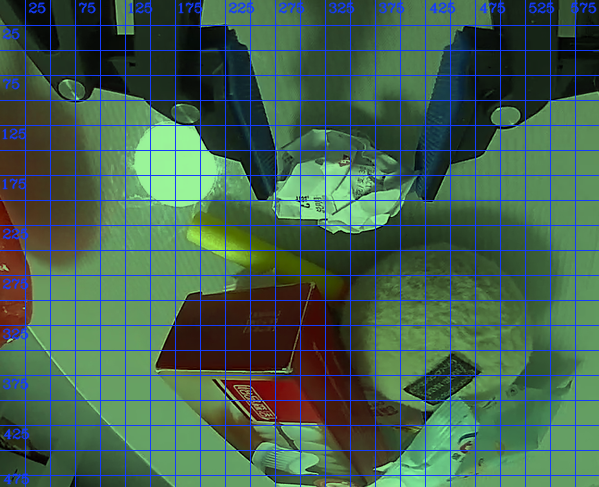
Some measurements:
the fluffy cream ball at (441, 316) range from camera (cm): 12.1
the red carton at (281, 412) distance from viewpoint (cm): 12.1
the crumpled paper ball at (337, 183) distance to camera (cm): 11.5
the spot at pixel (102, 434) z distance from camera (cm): 200.5
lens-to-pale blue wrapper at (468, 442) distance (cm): 12.0
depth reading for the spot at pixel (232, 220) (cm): 15.9
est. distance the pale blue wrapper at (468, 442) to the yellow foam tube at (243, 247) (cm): 11.2
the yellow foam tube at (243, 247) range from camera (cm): 15.1
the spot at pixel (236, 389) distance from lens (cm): 11.7
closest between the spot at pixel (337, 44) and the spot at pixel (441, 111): spot at pixel (441, 111)
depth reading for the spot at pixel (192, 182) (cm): 15.3
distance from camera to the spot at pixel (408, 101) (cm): 12.2
